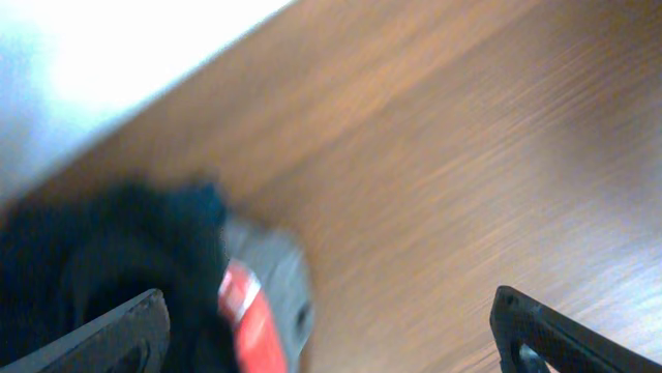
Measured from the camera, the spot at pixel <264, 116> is 32cm away.
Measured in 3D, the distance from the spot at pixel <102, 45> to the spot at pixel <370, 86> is 24cm.
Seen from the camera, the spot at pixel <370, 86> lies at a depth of 31cm.
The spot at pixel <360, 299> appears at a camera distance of 31cm.
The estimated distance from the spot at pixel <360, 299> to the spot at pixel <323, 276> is 4cm.
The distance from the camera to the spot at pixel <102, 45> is 29cm.
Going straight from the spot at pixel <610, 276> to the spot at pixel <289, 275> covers 27cm.
